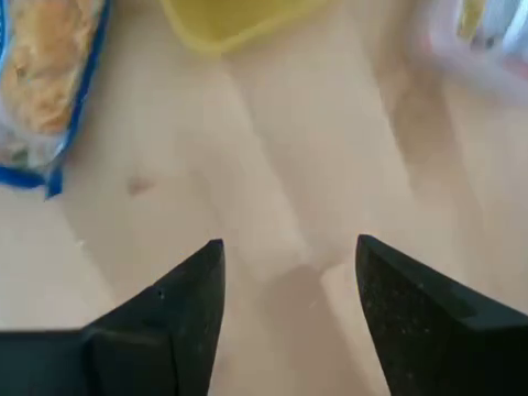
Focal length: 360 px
| the blue packet camera range | 7.2 inches |
| the yellow container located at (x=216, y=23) camera range | 8.9 inches |
| the yellow container horizontal side vs hand | left |
| Hand cam up/down from the gripper axis for the blue packet | up |
| the blue packet left or right of hand | left |
